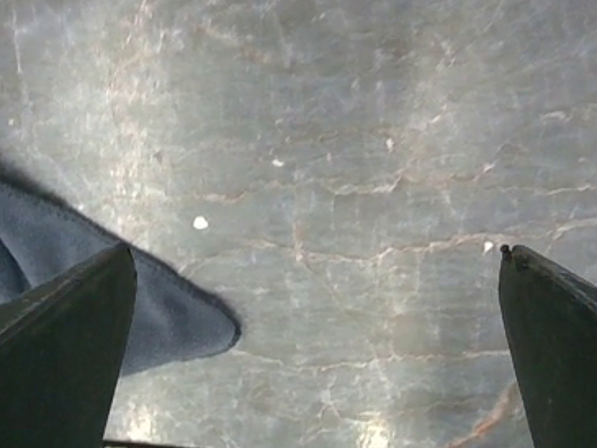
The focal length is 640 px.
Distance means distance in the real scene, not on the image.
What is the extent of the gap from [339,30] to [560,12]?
10.8 centimetres

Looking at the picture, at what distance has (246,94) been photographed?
32.6 cm

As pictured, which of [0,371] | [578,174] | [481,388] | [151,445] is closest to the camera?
[0,371]

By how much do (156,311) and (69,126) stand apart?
109mm

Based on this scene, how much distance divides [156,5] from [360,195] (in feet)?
0.466

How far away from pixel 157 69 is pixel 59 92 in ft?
0.176

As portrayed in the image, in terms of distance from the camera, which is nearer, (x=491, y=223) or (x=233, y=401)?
(x=491, y=223)

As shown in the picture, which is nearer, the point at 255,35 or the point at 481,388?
the point at 255,35

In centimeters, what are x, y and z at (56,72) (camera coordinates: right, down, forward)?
(-12.4, -7.8, 32.9)

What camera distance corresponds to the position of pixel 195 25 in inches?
12.45

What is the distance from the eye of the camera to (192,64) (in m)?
0.323

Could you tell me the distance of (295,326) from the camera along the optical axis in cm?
37.1

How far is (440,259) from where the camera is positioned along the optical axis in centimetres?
35.1

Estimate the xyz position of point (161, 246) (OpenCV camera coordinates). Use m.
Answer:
(-0.076, 0.012, 0.359)

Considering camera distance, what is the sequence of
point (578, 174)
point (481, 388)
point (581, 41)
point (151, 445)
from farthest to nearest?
point (151, 445), point (481, 388), point (578, 174), point (581, 41)

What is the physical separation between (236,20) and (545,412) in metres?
0.250

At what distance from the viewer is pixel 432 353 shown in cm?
37.2

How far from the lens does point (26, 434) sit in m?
0.098

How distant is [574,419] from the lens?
0.350ft

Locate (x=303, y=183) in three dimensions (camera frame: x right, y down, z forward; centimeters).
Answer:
(0.3, -2.2, 34.1)

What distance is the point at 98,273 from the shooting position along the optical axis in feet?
0.420

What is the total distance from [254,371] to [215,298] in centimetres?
5.2

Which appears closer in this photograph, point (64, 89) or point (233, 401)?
point (64, 89)
